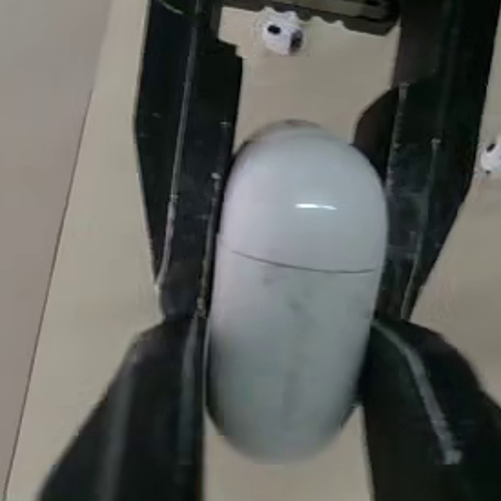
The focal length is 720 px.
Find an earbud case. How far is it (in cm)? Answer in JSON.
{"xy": [294, 272], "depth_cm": 8.2}
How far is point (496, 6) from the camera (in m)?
0.106
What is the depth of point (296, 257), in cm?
8.1
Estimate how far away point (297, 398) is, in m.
0.086
